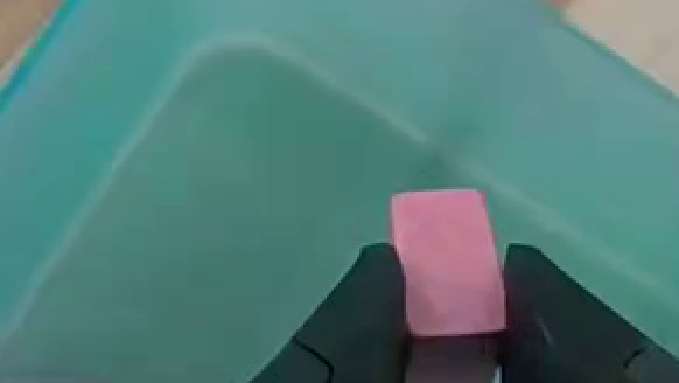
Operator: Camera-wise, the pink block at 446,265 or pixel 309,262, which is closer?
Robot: the pink block at 446,265
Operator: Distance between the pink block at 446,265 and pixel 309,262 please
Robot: 3.0 inches
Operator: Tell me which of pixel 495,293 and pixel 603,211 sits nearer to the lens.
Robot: pixel 495,293
